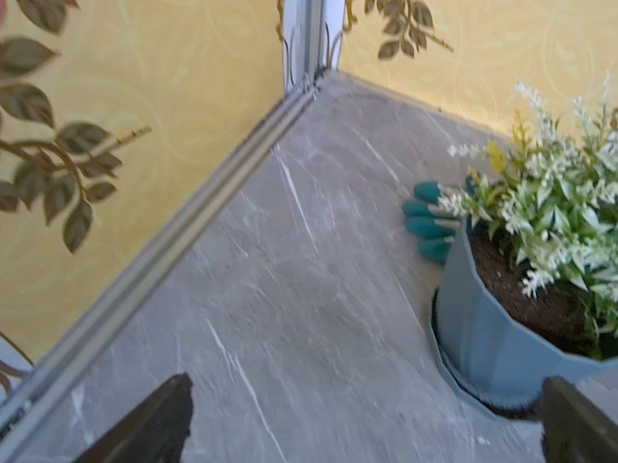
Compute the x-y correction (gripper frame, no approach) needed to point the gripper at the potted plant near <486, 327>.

To line the gripper up with the potted plant near <486, 327> in its own frame, it should move 80 millimeters right and 83 millimeters down.

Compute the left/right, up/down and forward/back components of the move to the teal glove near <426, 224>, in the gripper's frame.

In the end effector's frame, the offset from the fingertips to the teal glove near <426, 224> is 73 millimeters right, 111 millimeters down and 268 millimeters forward.

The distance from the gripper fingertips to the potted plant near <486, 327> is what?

From the end effector fingertips to the potted plant near <486, 327> it is 154 millimeters.

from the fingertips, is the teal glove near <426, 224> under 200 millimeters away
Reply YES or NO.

NO

